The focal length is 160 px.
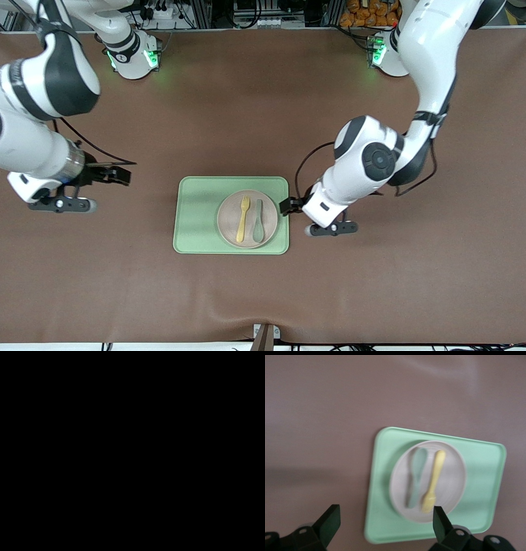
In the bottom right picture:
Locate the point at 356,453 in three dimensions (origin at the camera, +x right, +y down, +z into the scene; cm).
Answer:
(-8.4, -0.2, 32.6)

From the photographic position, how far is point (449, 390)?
0.374 meters

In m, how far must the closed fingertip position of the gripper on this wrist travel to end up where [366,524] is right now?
0.212

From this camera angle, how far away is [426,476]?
367 mm

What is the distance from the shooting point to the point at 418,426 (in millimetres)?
361

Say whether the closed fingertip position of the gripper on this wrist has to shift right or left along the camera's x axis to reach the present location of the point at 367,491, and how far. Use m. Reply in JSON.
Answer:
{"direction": "left", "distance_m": 0.054}

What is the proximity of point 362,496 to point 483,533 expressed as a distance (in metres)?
0.394

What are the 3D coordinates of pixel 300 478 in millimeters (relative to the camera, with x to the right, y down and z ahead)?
(-183, 45, 299)

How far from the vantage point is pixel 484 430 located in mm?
424

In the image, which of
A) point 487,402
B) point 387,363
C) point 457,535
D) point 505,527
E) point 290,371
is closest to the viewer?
point 457,535

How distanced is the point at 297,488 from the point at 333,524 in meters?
0.213

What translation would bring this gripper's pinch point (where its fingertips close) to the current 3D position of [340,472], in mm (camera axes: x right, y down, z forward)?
(-104, -26, 157)

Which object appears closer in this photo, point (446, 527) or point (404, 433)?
point (446, 527)

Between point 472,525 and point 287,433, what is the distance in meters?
0.513

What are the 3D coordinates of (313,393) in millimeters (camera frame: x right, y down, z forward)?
(-153, -112, 286)

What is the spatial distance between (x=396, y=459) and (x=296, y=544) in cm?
26.7

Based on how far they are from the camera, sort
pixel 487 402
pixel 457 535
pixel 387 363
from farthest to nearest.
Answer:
pixel 487 402 > pixel 387 363 > pixel 457 535

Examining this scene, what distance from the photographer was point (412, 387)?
344 mm

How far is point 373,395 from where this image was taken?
321 mm

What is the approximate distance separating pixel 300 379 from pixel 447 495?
15.58 inches

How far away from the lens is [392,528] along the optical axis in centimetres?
36.9

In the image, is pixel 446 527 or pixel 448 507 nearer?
pixel 446 527

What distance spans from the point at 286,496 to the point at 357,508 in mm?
137

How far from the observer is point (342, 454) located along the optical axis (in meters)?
0.317

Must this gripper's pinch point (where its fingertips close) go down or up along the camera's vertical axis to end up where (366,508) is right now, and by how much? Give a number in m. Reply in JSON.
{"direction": "down", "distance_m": 0.057}

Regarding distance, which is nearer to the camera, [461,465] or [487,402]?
[461,465]

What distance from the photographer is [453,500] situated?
0.395 m
